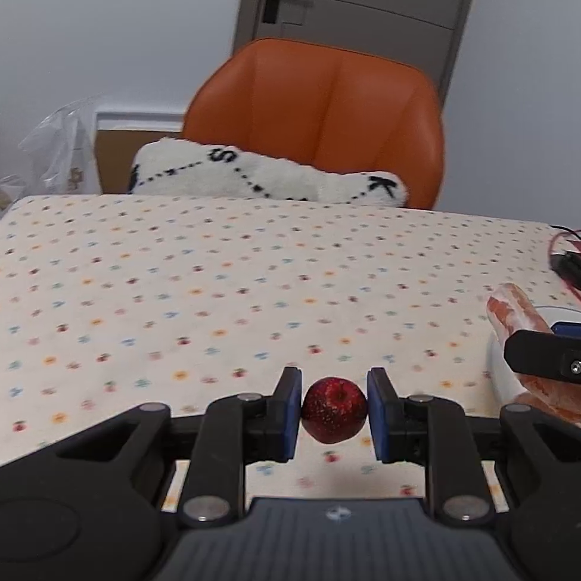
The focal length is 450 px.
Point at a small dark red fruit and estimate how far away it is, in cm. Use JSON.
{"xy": [334, 410], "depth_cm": 12.8}
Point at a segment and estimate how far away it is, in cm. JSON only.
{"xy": [518, 316], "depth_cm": 19.3}
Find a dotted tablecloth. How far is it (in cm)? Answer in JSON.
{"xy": [163, 292], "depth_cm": 31.5}
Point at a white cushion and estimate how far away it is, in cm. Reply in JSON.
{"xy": [270, 176], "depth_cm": 71.2}
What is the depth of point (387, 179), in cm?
72.0
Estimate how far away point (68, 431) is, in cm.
19.7
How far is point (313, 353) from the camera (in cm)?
29.5
